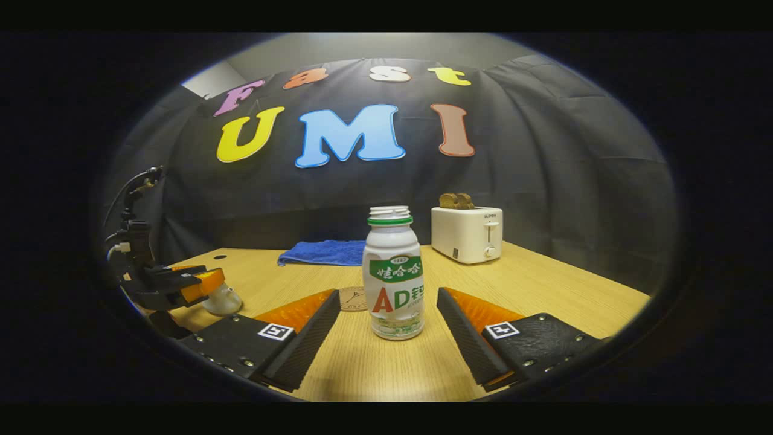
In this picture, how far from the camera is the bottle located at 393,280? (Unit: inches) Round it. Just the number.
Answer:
6
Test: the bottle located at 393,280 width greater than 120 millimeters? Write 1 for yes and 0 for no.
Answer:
0
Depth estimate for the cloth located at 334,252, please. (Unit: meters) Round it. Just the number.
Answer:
0.50
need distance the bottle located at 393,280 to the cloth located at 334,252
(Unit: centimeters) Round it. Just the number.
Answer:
37
